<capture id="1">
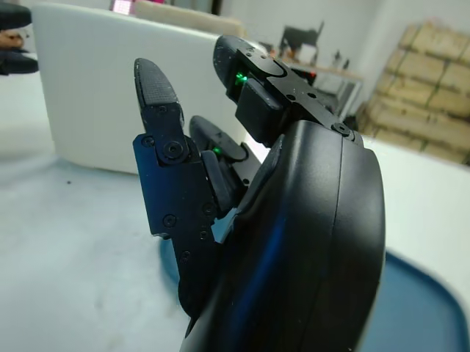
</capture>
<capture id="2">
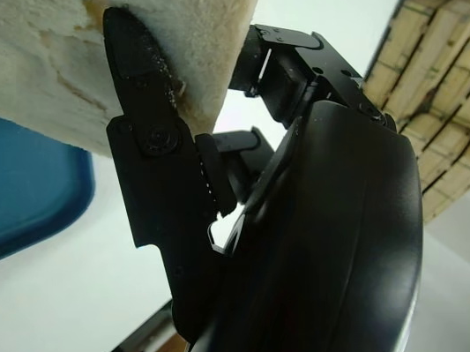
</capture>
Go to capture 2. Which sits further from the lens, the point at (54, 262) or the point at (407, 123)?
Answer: the point at (407, 123)
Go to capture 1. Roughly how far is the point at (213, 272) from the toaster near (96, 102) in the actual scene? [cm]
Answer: 21.7 centimeters
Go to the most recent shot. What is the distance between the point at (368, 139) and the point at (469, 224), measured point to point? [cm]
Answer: 449.8 centimeters
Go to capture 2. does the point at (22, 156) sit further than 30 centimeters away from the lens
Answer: no
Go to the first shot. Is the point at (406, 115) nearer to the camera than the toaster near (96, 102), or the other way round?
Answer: the toaster near (96, 102)
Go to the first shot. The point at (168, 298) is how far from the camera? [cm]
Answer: 16.2 centimeters
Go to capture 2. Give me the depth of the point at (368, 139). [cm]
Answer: 7.1 centimeters
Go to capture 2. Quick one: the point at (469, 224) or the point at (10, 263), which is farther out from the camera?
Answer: the point at (469, 224)
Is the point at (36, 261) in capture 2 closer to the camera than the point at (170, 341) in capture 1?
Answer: no
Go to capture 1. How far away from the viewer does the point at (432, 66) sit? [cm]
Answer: 243.0 centimeters
